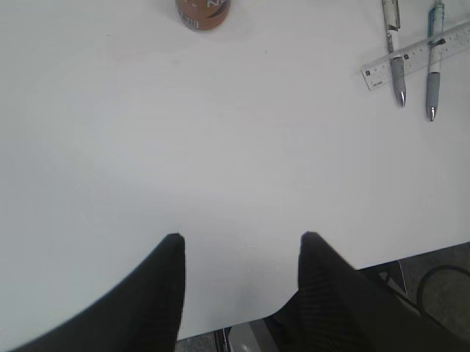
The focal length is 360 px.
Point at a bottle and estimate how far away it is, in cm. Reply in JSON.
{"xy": [201, 15], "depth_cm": 35.8}
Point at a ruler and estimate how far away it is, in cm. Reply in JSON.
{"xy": [376, 71], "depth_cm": 41.4}
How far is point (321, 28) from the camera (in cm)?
41.1
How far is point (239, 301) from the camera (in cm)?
38.1
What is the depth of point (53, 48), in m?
0.378
